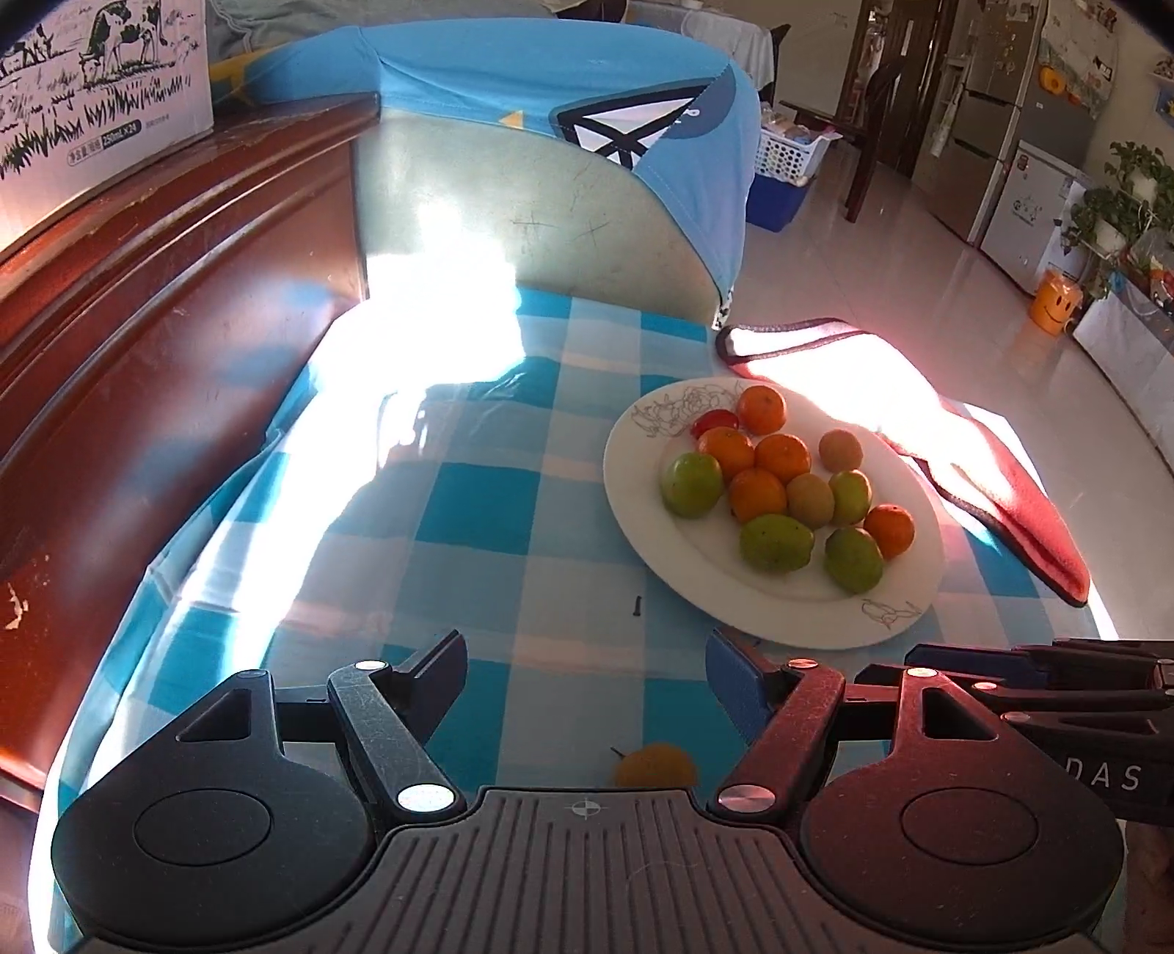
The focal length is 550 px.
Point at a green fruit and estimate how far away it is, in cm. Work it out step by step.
Pixel: (690, 485)
Edge pixels: (670, 511), (714, 458)
Size in pixels = sqrt((714 - 670)^2 + (511 - 458)^2) = 69 px
Actual size ≈ 3.5 cm
Distance from the camera = focal length * actual size / size in pixels = 550 * 3.5 / 69 = 27.9 cm
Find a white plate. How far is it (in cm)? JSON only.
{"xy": [800, 607], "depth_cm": 24.1}
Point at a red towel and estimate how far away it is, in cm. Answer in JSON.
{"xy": [825, 359], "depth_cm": 38.2}
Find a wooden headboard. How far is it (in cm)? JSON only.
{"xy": [161, 319], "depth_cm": 18.8}
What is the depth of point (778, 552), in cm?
24.7
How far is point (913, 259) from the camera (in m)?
1.748
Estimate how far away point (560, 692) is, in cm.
21.7
